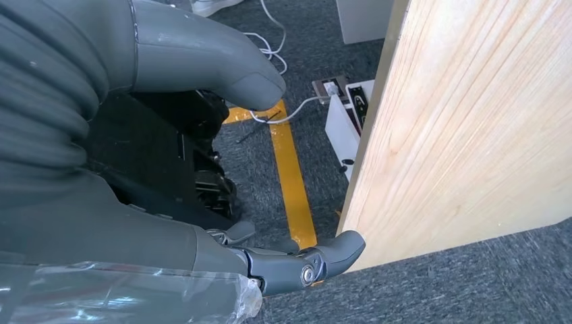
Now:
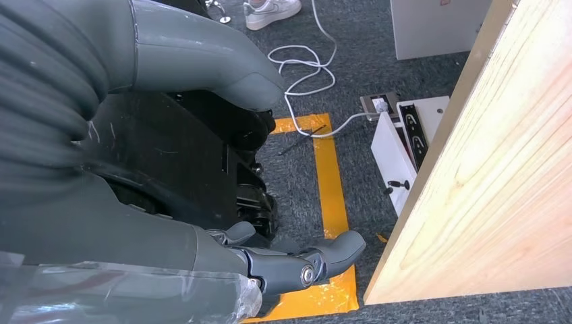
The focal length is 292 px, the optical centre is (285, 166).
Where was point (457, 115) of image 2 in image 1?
[382, 89]
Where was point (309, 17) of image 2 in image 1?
[257, 3]
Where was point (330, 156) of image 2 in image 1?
[287, 141]
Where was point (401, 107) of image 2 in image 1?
[350, 89]
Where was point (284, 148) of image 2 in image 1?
[241, 136]
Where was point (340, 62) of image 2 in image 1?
[291, 48]
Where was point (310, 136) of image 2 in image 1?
[266, 123]
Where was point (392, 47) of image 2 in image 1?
[339, 32]
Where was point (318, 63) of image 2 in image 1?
[269, 50]
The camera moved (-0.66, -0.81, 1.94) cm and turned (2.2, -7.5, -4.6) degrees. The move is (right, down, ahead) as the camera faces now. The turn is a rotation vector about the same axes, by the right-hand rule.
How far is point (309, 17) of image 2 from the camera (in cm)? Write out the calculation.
In image 1: (257, 3)
Lens distortion: small
Without the rotation = (257, 3) rotated by (-2.2, 7.5, 4.6) degrees = (308, 17)
Disparity in x = 308 - 309 = -1 px, too small to triangulate
Depth by eye ~ 129.7 cm
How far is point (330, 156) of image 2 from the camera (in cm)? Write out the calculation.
In image 1: (287, 141)
Lens distortion: small
Without the rotation = (287, 141) rotated by (-2.2, 7.5, 4.6) degrees = (327, 154)
Disparity in x = 327 - 330 = -3 px, too small to triangulate
Depth by eye ~ 85.5 cm
